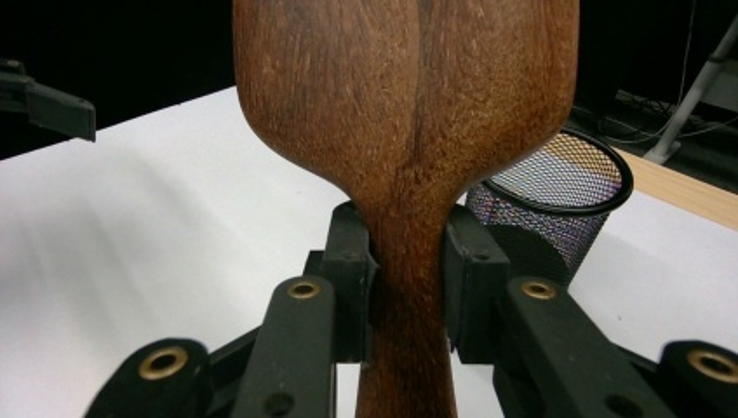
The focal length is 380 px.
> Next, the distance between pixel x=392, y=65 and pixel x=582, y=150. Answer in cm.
The 3D distance between pixel x=392, y=65 and pixel x=582, y=150 comes to 20.6 cm.
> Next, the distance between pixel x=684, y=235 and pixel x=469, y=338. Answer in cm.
The 3D distance between pixel x=684, y=235 and pixel x=469, y=338 comes to 32.8 cm.
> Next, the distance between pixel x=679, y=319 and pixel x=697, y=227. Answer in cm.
The 3D distance between pixel x=679, y=319 and pixel x=697, y=227 comes to 10.6 cm.
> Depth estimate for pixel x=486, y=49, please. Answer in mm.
The range from the camera to pixel x=486, y=49 is 75 mm.
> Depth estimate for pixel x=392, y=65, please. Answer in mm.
Pixel x=392, y=65 appears at a camera distance of 76 mm.
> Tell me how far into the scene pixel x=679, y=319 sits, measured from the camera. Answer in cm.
The distance from the camera to pixel x=679, y=319 is 24.8 cm.
